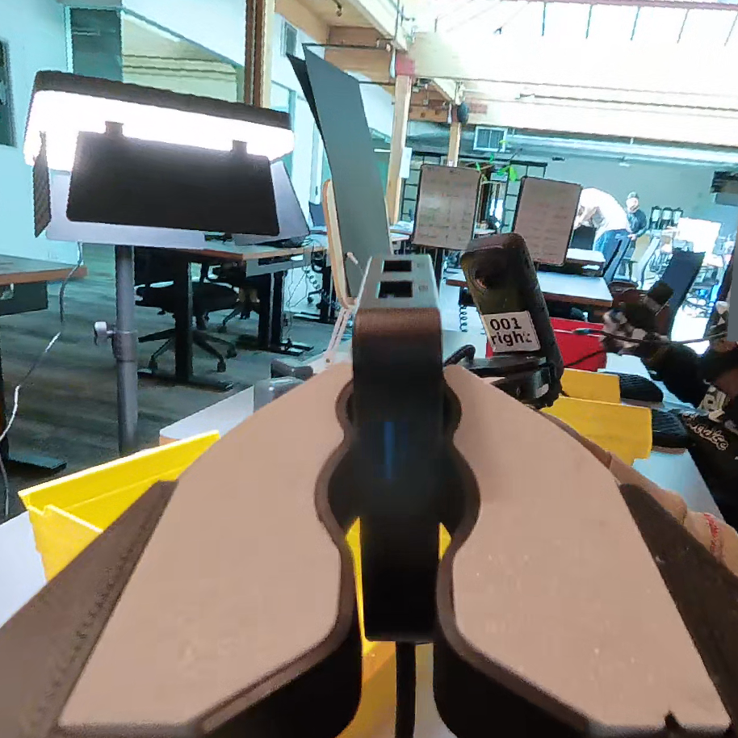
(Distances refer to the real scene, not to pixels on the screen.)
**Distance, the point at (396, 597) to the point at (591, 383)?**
In the real scene, the point at (396, 597) and the point at (591, 383) are separated by 102.2 centimetres, point to point.

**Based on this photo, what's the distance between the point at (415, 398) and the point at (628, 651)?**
The 3D distance between the point at (415, 398) and the point at (628, 651) comes to 4.8 centimetres.

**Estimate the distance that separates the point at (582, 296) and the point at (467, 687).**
Going straight from the point at (582, 296) to the point at (467, 687) covers 249.2 centimetres.

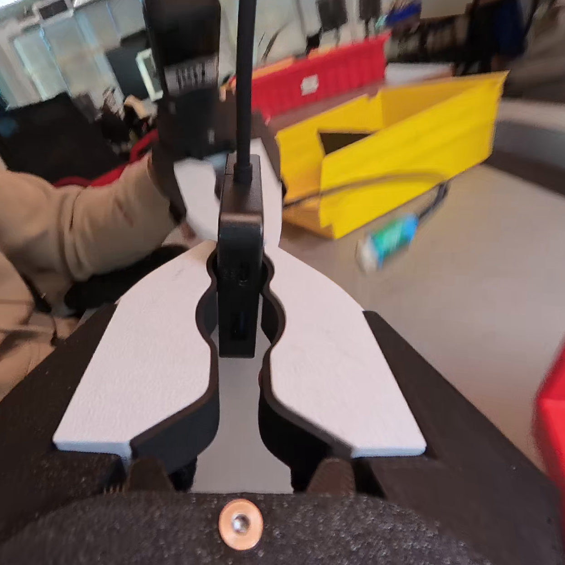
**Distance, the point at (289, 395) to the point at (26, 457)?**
In the real scene, the point at (289, 395) and the point at (26, 457) are separated by 4.7 centimetres, point to point.

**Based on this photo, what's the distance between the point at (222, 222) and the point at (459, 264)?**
The 3D distance between the point at (222, 222) and the point at (459, 264) comes to 30.3 centimetres.

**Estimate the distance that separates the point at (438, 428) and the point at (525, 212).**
Going straight from the point at (438, 428) to the point at (525, 212) covers 39.8 centimetres.

